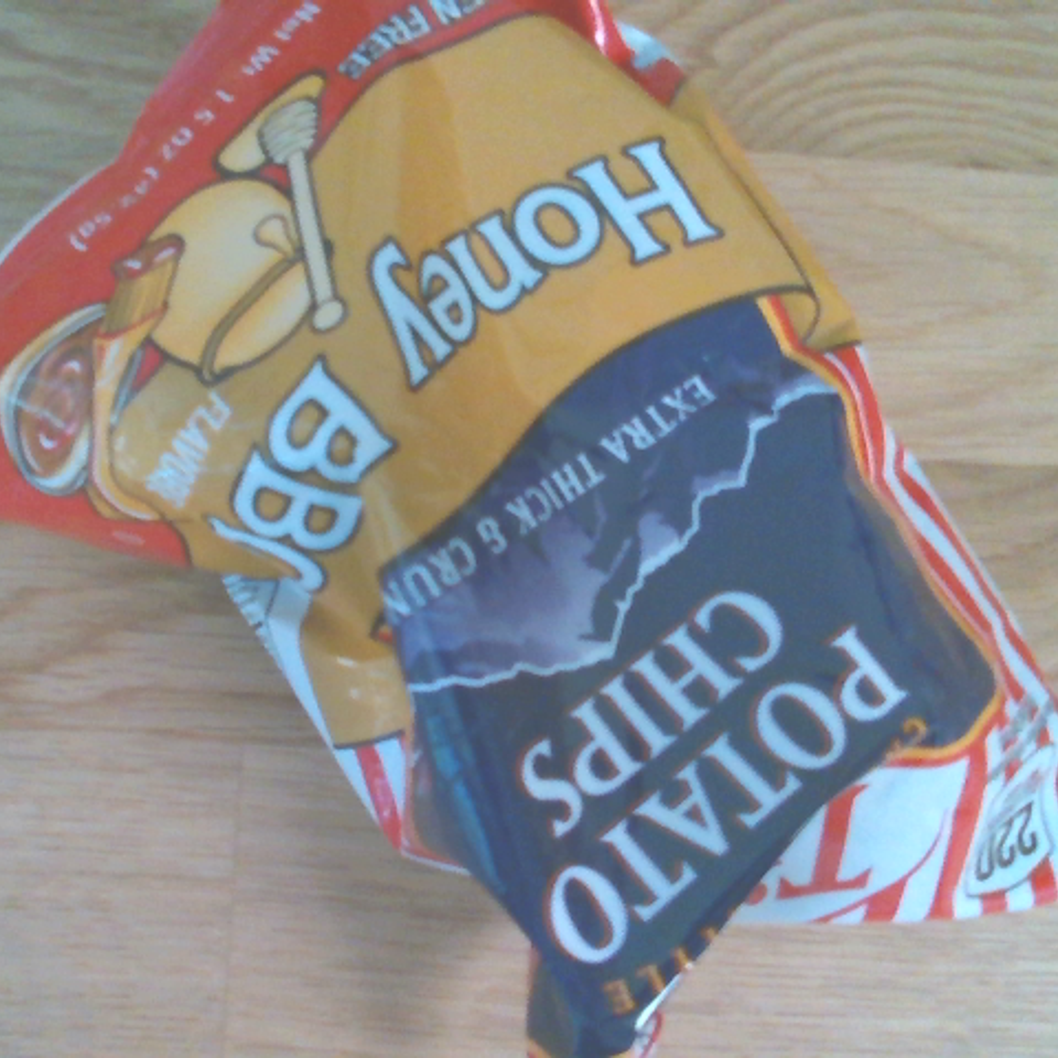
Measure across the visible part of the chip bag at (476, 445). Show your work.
True span ≈ 15.2 cm
Edges: (130, 142), (1007, 909)
Apparent span = √((1007 − 130)² + (909 − 142)²) = 1165 px
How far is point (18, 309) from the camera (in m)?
0.18
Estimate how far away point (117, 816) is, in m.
0.20
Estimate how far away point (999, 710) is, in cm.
16.4
